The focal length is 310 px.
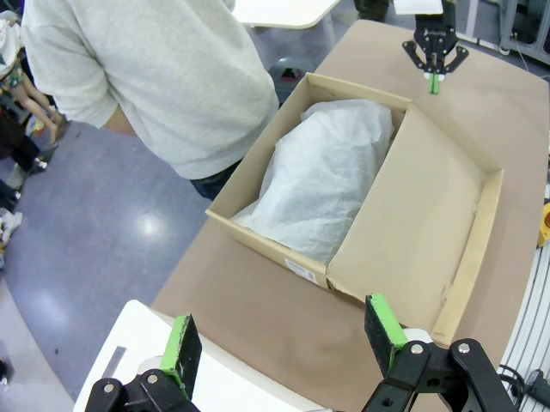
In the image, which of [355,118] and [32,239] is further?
[32,239]

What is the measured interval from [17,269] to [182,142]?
8.937 feet

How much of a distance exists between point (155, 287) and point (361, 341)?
4.964 feet

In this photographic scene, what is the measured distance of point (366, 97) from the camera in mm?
533

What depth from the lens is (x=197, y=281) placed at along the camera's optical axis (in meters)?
0.56

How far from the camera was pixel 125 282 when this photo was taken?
1759 millimetres

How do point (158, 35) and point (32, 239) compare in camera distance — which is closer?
point (158, 35)

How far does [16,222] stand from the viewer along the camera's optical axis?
7.539ft

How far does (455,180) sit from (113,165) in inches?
95.10

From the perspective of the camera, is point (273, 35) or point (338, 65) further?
point (273, 35)

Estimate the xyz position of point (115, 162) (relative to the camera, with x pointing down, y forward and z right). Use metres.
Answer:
(-0.388, 2.256, -1.281)

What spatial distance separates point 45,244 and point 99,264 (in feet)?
2.54

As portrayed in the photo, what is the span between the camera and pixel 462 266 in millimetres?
445

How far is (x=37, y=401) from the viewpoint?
4.931 feet

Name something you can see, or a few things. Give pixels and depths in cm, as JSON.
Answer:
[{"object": "box", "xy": [259, 176], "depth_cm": 56.6}]

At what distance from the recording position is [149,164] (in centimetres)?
213.4

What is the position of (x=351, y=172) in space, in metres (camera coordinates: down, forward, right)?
(-0.061, 0.487, 0.120)

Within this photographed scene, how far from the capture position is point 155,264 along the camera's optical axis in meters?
1.76
